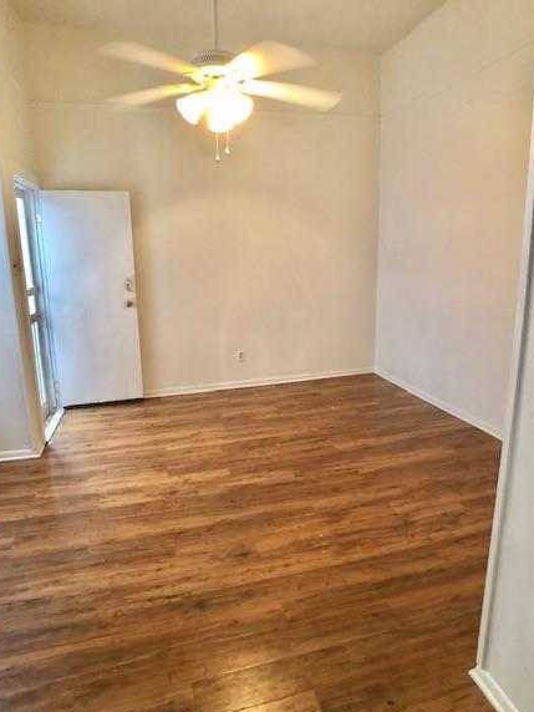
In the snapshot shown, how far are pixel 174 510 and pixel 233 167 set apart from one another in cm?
309

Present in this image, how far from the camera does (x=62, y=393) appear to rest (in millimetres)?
3979

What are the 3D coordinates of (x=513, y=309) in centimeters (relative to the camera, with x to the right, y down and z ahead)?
(173, -33, 306)

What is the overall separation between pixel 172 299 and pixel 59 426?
59.1 inches

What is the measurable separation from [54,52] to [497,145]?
11.7 feet

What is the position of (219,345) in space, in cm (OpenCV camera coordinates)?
(-48, -11, 440)

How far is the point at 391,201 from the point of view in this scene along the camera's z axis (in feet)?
14.2

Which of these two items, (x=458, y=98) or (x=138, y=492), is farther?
(x=458, y=98)

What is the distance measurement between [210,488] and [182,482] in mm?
206

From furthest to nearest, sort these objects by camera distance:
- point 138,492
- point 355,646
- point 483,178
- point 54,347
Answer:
point 54,347 → point 483,178 → point 138,492 → point 355,646

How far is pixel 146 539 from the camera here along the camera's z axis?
7.42ft

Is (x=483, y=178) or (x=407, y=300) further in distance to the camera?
(x=407, y=300)

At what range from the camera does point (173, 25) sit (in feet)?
11.4

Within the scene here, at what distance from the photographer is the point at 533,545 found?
4.12 feet

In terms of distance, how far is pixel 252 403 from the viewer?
4079mm

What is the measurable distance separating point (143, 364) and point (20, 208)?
5.55ft

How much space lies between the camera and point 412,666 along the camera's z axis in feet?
5.21

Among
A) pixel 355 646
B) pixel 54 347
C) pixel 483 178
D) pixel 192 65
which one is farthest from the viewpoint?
pixel 54 347

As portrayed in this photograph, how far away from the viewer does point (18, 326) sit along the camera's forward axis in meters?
2.92

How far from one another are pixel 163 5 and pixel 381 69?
7.14 ft

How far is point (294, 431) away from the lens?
3.48m

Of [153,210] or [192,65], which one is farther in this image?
[153,210]

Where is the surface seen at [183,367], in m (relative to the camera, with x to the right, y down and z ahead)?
(-0.84, 0.11, 4.36)
